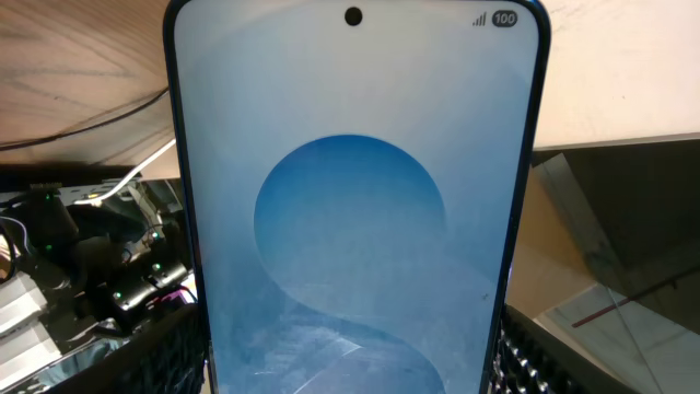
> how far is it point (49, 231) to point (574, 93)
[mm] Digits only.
794
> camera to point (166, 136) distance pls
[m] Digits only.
0.570
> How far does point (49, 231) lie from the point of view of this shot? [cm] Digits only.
39.9
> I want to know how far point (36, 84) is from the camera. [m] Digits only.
0.299
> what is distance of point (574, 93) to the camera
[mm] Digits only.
615
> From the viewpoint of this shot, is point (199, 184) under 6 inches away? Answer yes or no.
yes
